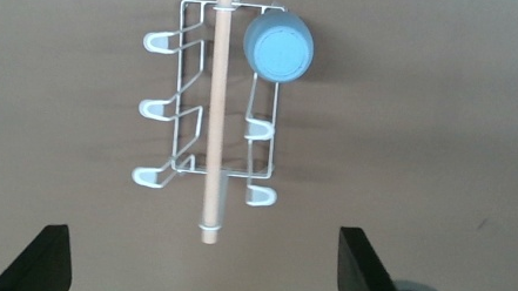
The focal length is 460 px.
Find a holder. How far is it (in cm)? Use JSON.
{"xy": [217, 112], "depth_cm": 42.7}
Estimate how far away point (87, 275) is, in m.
0.664
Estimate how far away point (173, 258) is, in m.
0.651
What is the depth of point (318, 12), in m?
0.579
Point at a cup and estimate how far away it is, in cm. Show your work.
Position in the image: (280, 45)
Opposite edges: (248, 61), (309, 31)
Size in pixels = √((309 − 248)² + (61 − 31)²) = 68 px
True size ≈ 6.5 cm
Distance from the camera = focal length × true size / size in pixels = 460 × 6.5 / 68 = 44.0 cm
